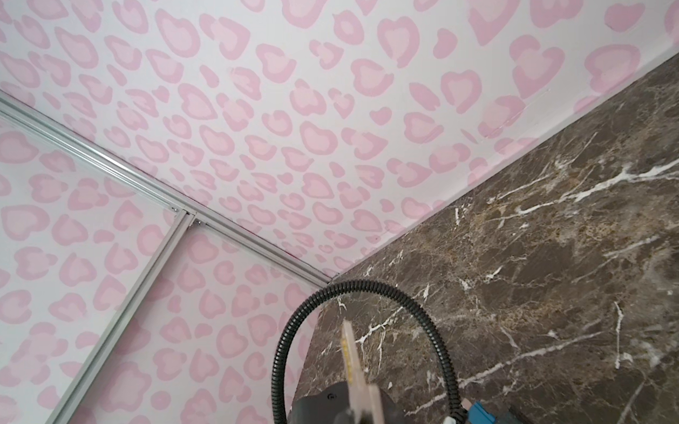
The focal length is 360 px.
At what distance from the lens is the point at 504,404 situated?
34.8cm

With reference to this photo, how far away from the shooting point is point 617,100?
41.1 cm

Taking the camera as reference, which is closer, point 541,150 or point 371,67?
point 541,150

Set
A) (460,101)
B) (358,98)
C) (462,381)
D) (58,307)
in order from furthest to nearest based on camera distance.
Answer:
(58,307) → (358,98) → (460,101) → (462,381)

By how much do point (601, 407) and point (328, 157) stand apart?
543mm

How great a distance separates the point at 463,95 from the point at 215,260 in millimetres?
690

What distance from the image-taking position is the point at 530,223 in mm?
438

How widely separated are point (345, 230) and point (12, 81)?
0.737m

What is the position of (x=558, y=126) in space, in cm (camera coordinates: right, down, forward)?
(30.4, -11.0, 48.1)

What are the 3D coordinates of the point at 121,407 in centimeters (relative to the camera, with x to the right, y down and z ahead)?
(-42.0, 35.7, 72.5)

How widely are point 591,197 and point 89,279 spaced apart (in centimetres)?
90.1

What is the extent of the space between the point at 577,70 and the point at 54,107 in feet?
3.211

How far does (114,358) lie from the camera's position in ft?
2.460

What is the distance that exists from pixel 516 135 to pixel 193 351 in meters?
0.770

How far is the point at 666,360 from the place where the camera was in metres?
0.248

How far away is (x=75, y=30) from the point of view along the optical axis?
0.670 m

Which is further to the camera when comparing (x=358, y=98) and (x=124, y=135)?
(x=124, y=135)

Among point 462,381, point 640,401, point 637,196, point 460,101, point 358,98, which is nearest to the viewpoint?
point 640,401

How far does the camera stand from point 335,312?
843mm

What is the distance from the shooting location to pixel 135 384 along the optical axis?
75.0 cm

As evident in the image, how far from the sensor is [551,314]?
0.351m

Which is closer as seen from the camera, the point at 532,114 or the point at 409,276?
the point at 532,114

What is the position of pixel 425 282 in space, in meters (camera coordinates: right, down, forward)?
(0.143, 0.110, 0.578)
